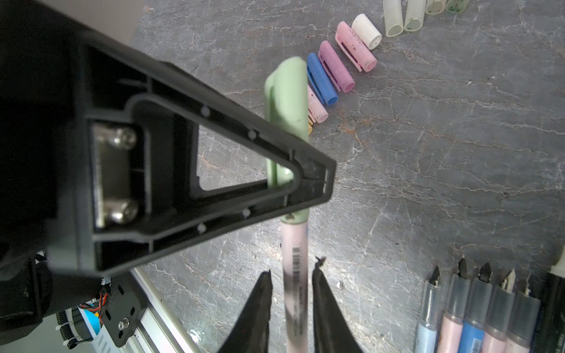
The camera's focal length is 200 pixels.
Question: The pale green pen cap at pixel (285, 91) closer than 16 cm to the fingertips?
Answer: yep

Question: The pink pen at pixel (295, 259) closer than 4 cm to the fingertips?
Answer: yep

